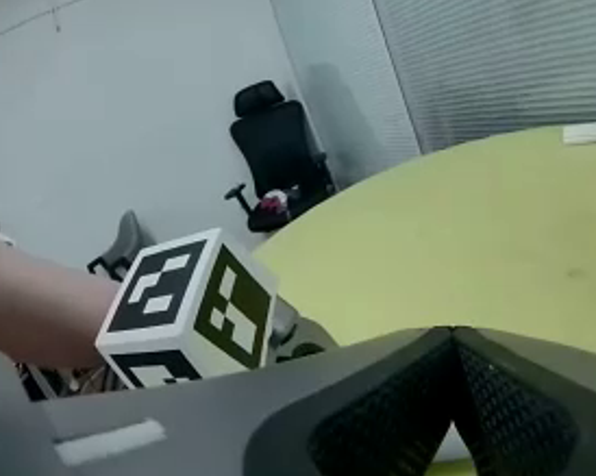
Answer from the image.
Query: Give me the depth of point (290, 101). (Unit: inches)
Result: 86.3
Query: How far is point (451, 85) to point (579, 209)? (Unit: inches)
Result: 30.7
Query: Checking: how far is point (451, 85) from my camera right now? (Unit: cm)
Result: 93.0
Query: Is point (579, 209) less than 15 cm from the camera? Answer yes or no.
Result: no
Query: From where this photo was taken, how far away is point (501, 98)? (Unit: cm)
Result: 77.1
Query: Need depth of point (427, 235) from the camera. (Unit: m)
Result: 0.485
